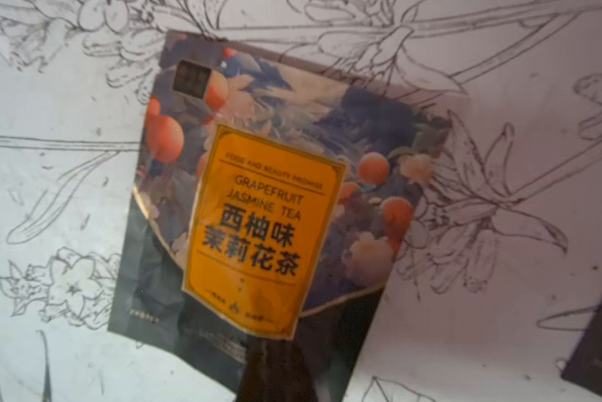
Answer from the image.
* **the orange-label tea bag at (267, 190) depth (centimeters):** 10.4
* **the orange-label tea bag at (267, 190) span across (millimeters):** 38
